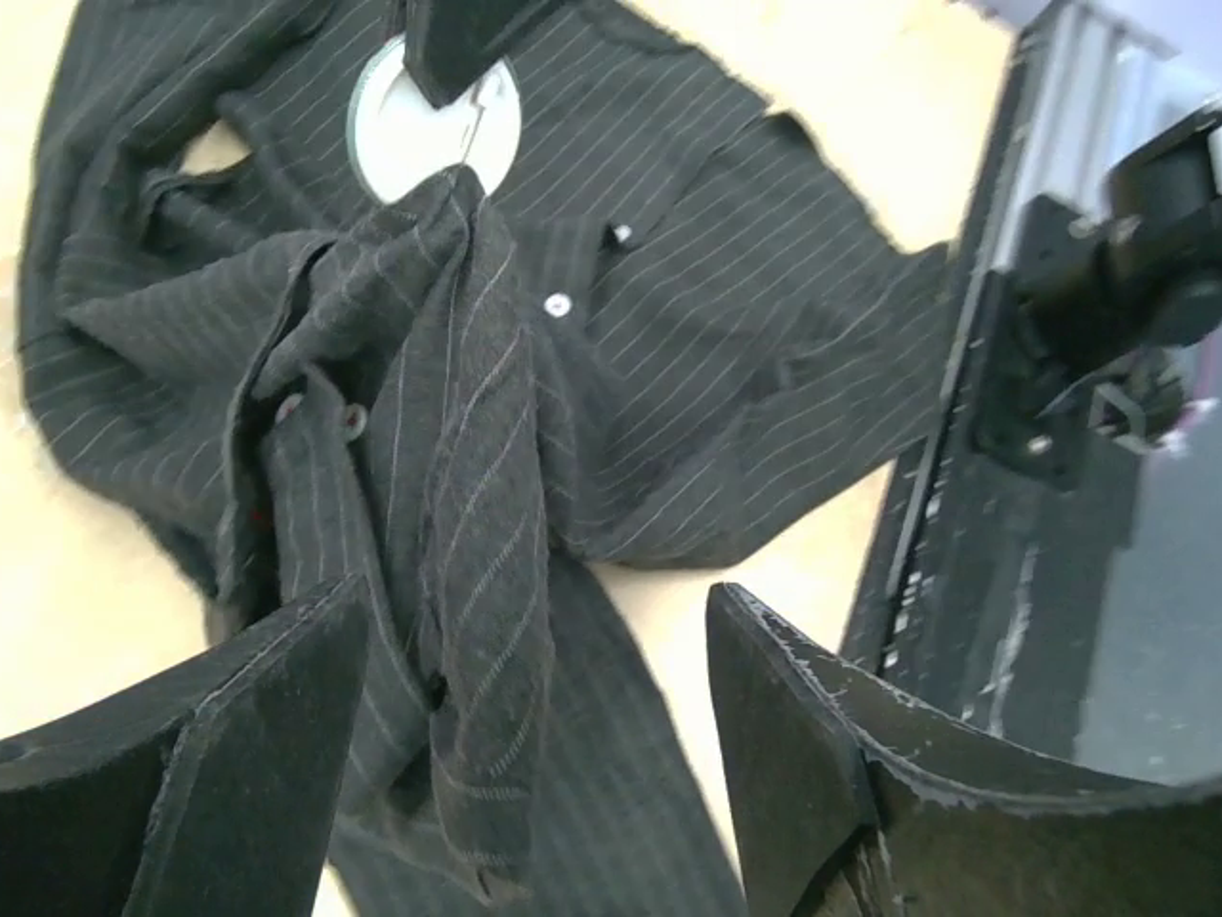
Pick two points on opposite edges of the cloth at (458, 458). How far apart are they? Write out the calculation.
Real size ≈ 39.6 cm
Edge pixels: (56, 458), (886, 458)
Size in pixels = 886 − 56 = 830 px
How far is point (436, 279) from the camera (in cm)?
19.1
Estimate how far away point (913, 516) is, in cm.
45.4
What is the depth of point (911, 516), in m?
0.453
